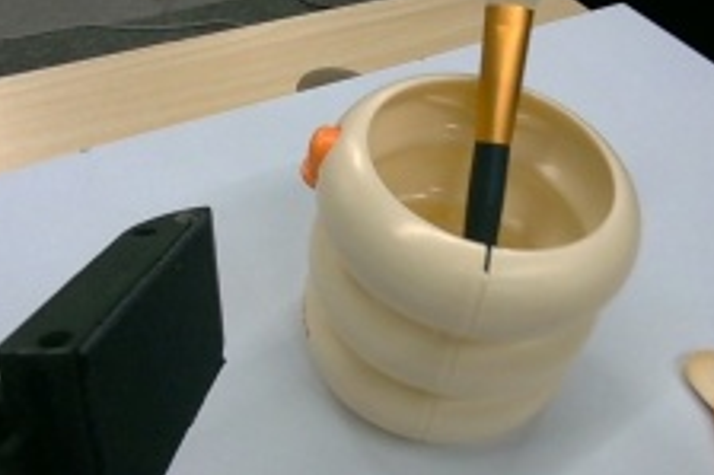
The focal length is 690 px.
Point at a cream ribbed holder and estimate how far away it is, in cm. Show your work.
Position in the image: (447, 339)
Edge pixels: (311, 255), (633, 262)
Apparent size = √((633 - 311)² + (262 - 255)²) = 322 px
True size ≈ 10.1 cm
Depth = focal length × true size / apparent size = 690 × 10.1 / 322 = 21.6 cm
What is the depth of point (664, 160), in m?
0.400
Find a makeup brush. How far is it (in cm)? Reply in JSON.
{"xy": [709, 380], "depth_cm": 28.6}
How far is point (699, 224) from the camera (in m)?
0.366
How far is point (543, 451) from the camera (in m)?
0.257
